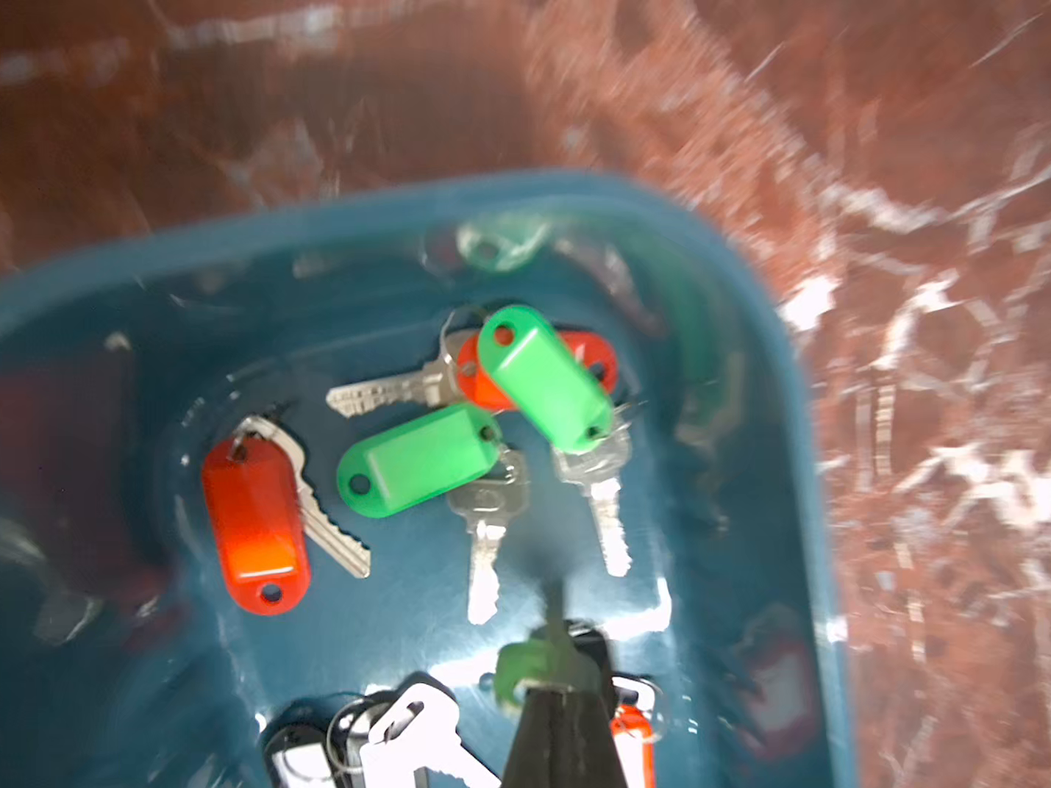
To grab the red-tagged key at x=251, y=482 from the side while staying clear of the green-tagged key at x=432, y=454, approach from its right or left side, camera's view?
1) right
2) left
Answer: 2
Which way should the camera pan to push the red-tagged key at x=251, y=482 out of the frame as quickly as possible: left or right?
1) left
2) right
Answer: 2
